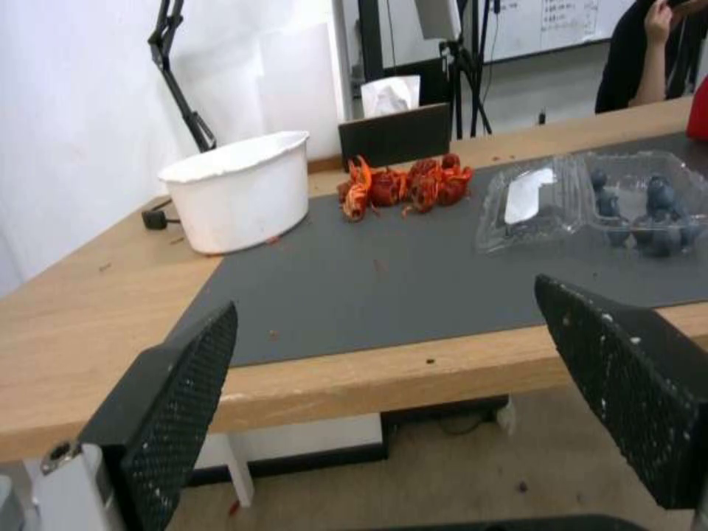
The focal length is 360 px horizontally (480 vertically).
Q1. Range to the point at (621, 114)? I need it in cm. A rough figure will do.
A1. 78 cm

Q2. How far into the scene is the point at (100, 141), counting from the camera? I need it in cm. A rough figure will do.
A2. 85 cm

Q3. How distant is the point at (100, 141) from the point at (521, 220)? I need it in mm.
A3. 930 mm

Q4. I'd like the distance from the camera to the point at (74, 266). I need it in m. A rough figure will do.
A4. 0.57 m

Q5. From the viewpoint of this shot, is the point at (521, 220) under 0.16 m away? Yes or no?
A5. no

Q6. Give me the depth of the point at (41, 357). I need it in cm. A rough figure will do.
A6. 36 cm

